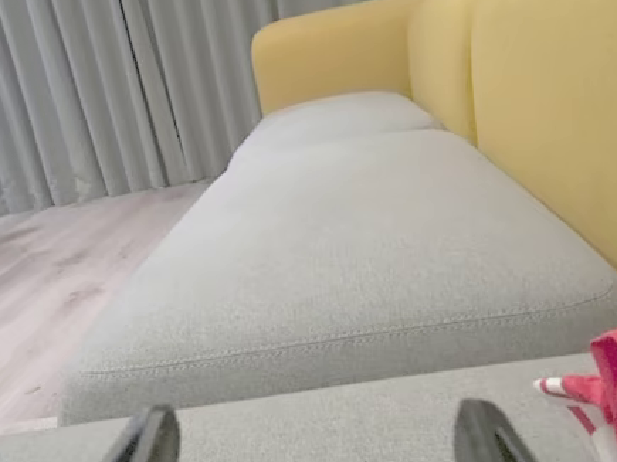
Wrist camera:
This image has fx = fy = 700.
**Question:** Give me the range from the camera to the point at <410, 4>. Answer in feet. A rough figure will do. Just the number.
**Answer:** 9

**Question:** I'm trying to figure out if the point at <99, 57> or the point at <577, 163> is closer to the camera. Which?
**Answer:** point at <577, 163>

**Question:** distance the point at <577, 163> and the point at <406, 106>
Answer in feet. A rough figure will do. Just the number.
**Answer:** 4

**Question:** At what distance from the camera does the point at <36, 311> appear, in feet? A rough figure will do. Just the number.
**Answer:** 7

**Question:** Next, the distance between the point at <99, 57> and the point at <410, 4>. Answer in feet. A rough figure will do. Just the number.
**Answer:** 6

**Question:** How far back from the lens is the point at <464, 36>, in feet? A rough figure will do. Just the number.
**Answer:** 5

